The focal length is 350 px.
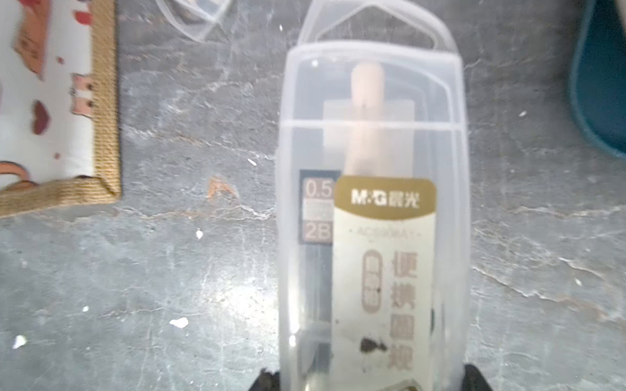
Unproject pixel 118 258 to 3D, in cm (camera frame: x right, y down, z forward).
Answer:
(-11.7, 3.6, 24.3)

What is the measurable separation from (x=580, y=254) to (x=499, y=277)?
0.043m

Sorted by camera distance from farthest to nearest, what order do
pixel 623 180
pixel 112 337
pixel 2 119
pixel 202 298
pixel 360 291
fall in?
1. pixel 112 337
2. pixel 202 298
3. pixel 2 119
4. pixel 623 180
5. pixel 360 291

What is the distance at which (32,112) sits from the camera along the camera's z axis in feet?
0.643

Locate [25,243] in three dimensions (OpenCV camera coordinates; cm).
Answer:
(-18.1, 2.8, 26.0)

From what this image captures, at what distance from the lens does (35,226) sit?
0.842 ft

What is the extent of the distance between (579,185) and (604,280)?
49mm

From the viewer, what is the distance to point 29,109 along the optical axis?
19.4 centimetres

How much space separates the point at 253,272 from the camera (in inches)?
8.64

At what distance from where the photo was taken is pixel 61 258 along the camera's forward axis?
0.254 m

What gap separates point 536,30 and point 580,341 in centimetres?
15.5

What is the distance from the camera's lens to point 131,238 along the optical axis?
239mm

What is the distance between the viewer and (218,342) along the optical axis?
0.231 metres

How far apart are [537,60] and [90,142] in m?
0.254

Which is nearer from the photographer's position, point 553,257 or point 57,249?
point 553,257

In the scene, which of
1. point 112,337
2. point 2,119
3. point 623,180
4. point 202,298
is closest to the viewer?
point 623,180

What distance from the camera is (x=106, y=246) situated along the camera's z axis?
0.245 meters

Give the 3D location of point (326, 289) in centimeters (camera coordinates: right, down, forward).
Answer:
(0.4, 1.9, 8.0)

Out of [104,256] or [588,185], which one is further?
[104,256]

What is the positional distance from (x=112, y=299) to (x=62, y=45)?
14.2 centimetres

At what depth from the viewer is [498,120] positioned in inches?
6.76

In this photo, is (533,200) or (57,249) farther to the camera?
(57,249)

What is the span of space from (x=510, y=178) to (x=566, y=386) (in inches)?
4.37
